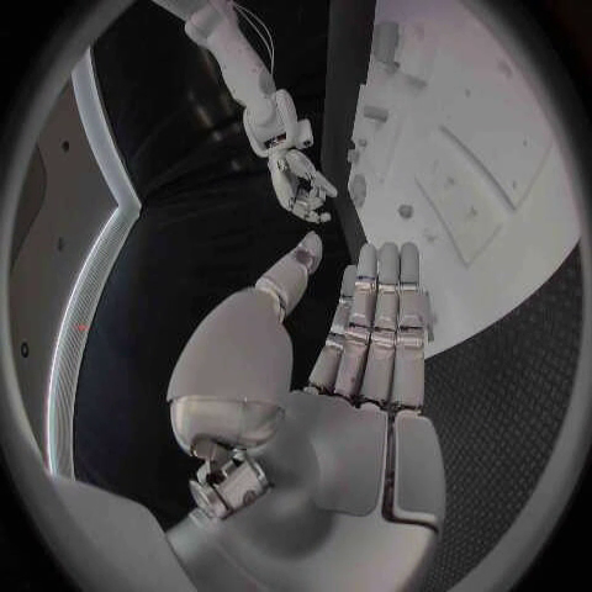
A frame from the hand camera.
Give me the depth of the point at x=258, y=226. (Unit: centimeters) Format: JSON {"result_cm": 103.2}
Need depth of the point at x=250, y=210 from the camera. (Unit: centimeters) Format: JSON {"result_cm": 111.7}
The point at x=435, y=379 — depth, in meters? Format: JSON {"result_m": 0.168}
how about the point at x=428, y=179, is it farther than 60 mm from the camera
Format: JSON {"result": true}
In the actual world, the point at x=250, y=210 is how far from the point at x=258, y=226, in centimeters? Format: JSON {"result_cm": 17.6}
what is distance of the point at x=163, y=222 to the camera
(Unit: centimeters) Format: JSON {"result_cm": 114.4}
